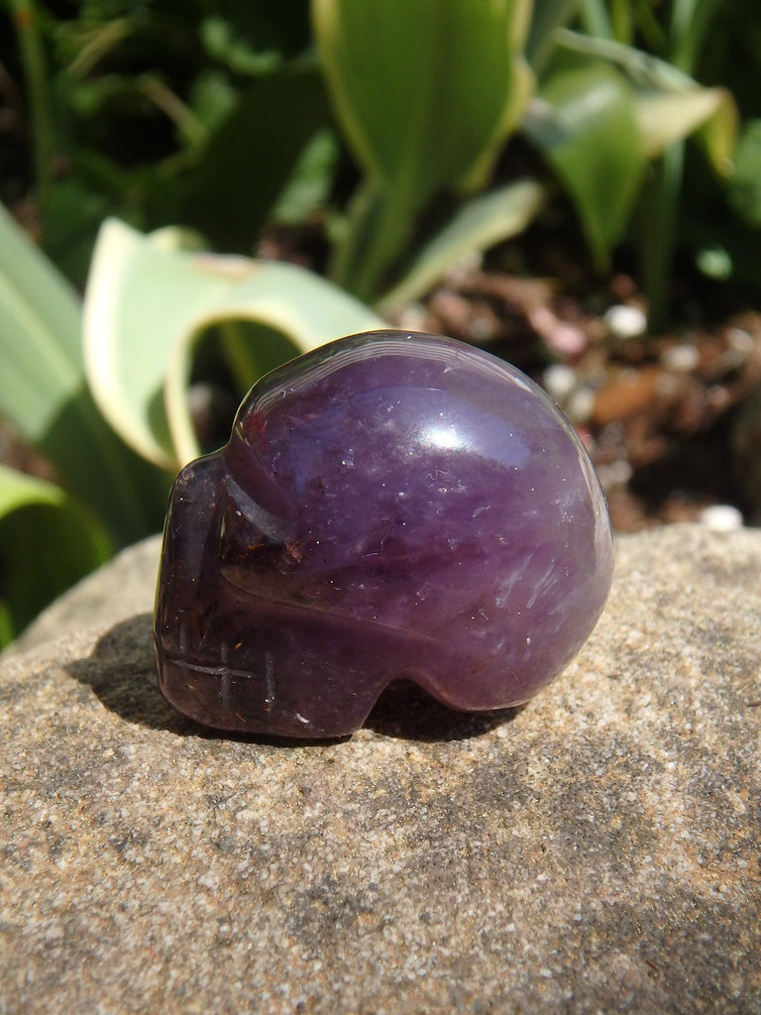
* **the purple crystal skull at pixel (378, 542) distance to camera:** 113 mm
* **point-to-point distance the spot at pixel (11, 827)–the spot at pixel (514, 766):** 41 mm
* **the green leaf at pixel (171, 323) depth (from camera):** 182 mm
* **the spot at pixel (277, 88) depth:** 229 mm
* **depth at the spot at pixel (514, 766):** 123 mm
